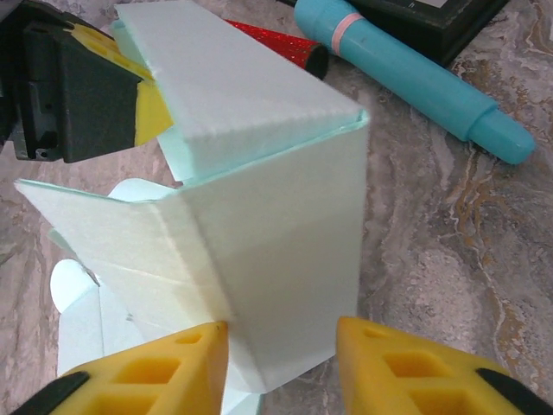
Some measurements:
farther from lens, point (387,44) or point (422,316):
Point (387,44).
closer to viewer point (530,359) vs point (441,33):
Point (530,359).
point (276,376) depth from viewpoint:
12.5 centimeters.
